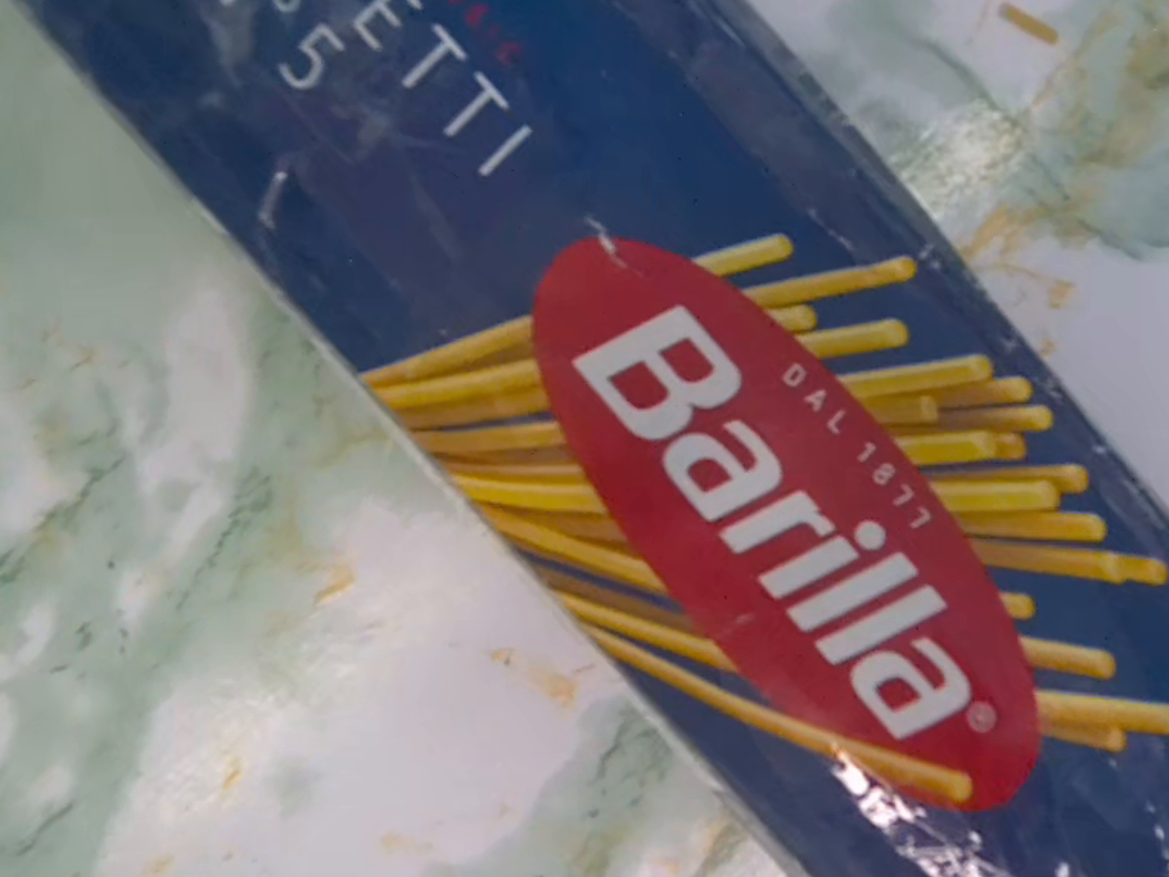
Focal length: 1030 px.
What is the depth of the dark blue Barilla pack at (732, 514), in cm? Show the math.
True size ≈ 6.2 cm
Edges: (592, 638), (982, 294)
Size in pixels = sqrt((982 - 592)^2 + (638 - 294)^2) = 520 px
Depth = focal length * true size / size in pixels = 1030 * 6.2 / 520 = 12.3 cm
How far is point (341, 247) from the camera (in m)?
0.129
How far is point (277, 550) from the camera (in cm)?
17.5
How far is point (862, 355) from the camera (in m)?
0.125
